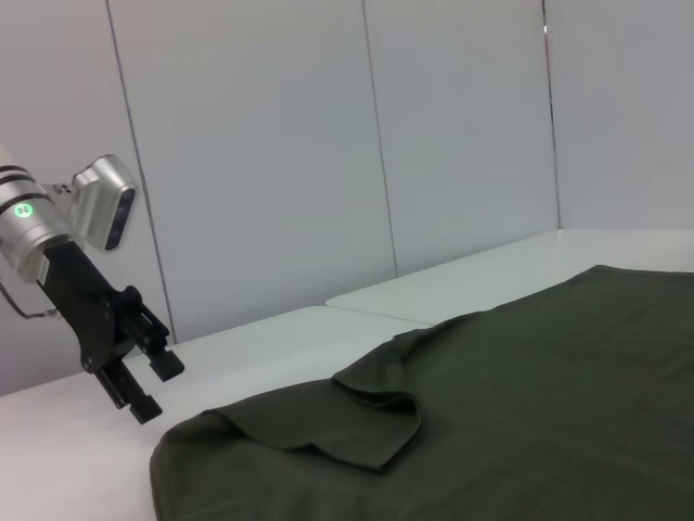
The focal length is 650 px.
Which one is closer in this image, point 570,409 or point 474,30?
point 570,409

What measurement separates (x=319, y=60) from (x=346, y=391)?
626 mm

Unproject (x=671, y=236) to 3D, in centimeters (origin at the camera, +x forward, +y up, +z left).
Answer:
(113.4, 4.4, -54.4)

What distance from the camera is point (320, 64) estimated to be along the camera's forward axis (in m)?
1.03

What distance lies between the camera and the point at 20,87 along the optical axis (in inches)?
32.01

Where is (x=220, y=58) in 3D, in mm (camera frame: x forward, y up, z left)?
(946, 291, 191)

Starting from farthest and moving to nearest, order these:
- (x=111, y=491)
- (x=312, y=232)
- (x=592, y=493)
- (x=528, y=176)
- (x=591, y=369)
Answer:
1. (x=528, y=176)
2. (x=312, y=232)
3. (x=591, y=369)
4. (x=111, y=491)
5. (x=592, y=493)

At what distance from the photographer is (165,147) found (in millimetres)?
915

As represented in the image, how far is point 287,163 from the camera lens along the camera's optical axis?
1019 mm

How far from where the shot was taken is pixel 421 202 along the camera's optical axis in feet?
3.83

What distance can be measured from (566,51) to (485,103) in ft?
0.63

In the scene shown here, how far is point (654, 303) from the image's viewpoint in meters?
0.74

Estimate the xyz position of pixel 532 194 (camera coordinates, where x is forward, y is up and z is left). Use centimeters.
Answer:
(131.5, 13.3, -35.7)

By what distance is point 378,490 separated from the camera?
0.41 m

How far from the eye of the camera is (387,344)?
2.144 feet

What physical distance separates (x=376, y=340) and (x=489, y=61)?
0.68 m

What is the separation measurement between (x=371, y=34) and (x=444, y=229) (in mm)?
364

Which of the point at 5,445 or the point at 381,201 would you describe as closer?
the point at 5,445

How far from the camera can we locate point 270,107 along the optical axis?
99.4cm

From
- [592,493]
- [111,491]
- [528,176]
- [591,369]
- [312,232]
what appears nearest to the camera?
[592,493]

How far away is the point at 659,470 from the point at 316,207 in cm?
73.1

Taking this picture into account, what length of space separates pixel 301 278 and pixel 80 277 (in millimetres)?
507

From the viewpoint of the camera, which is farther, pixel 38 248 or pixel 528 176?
pixel 528 176
